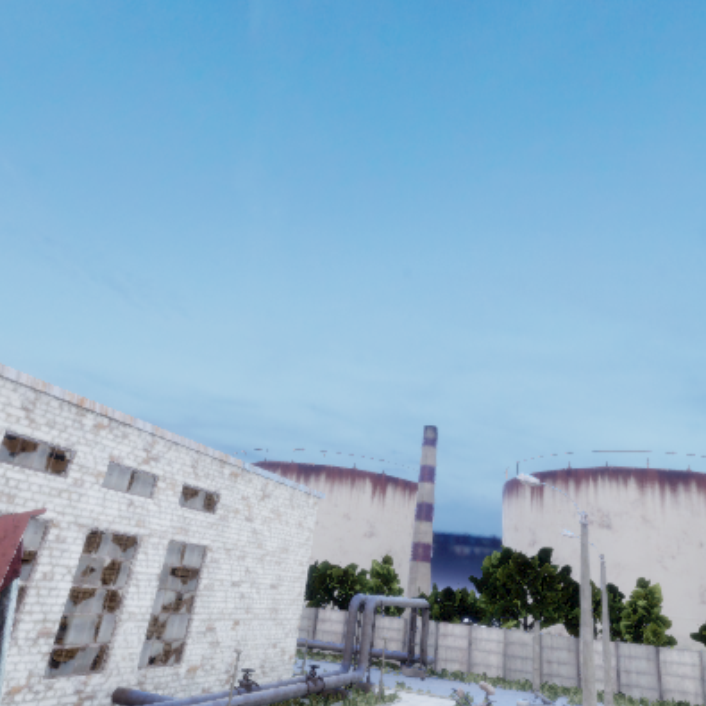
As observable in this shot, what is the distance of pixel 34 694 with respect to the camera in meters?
21.3

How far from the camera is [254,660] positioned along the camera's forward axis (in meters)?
32.5

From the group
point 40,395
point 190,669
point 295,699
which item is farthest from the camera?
point 295,699

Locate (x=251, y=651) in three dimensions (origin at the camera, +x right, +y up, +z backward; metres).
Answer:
(-5.24, -16.12, -32.22)

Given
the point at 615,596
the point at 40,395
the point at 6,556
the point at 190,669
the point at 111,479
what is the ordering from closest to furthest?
the point at 6,556, the point at 40,395, the point at 190,669, the point at 111,479, the point at 615,596

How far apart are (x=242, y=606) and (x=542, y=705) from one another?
19.8 metres

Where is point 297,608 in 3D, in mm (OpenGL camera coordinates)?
(-3148, -15851, -36588)

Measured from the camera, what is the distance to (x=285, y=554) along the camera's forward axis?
35.6 metres

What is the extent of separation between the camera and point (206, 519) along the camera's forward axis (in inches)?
1158

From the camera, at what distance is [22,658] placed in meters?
20.9

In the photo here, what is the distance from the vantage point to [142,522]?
25767 mm

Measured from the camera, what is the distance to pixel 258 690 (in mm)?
26883

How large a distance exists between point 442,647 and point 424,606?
6623mm

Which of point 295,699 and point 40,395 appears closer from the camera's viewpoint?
point 40,395

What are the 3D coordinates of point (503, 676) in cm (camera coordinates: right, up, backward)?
(1236, -2601, -4578)

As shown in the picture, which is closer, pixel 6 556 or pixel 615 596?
pixel 6 556

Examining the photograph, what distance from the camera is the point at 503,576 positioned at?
1899 inches

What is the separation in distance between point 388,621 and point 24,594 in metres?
36.6

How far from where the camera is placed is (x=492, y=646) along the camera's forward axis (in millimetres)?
46941

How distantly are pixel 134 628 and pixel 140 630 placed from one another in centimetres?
34

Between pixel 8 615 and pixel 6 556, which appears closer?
pixel 6 556

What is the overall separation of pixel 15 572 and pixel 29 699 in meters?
21.6

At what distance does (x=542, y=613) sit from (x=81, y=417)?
1621 inches
